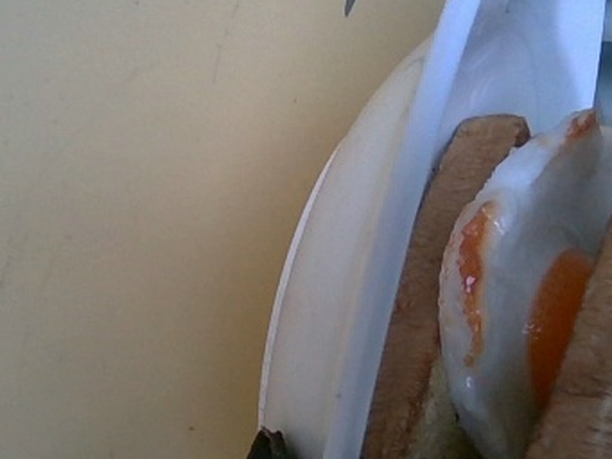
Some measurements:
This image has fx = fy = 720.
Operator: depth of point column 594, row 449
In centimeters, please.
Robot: 10.0cm
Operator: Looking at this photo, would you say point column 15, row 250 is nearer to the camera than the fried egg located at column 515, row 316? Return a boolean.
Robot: true
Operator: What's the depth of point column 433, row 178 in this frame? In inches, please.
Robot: 5.8in
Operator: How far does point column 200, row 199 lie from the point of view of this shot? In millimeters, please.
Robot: 127mm
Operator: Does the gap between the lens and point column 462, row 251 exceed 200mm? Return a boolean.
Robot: false
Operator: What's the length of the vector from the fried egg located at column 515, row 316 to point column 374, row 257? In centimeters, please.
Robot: 5.7cm
